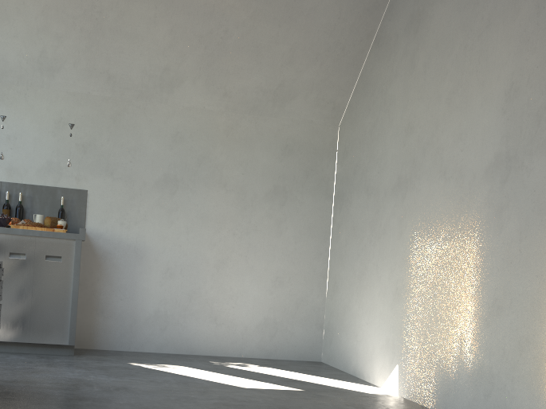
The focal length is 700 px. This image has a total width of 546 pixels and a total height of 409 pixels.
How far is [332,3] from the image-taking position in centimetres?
622

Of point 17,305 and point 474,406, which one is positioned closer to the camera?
point 474,406

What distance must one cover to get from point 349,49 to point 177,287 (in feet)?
8.87

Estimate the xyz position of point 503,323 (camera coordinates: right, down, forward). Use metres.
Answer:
(1.35, 0.71, 4.19)

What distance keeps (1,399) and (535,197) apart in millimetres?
3255

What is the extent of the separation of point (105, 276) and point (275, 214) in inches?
69.2

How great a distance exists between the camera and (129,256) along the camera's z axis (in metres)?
6.44

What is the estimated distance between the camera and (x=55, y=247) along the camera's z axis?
226 inches

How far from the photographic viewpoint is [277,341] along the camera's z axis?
6.79m

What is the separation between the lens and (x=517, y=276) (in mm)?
4117

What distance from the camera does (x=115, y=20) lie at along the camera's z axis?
19.7 ft

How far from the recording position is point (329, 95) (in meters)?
6.85

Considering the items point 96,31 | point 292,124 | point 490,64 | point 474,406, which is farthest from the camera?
point 292,124

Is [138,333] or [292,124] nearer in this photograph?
[138,333]

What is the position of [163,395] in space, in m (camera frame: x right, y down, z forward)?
(-0.72, 1.24, 4.40)

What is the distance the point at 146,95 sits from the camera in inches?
258

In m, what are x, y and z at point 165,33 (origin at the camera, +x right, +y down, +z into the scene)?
(-0.92, -1.48, 6.16)

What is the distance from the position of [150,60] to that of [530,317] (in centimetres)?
393

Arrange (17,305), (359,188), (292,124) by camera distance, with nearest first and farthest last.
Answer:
1. (17,305)
2. (359,188)
3. (292,124)

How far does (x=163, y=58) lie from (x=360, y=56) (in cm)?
179

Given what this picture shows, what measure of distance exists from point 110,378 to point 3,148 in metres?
2.54

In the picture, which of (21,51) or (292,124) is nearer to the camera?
(21,51)

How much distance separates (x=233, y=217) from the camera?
266 inches
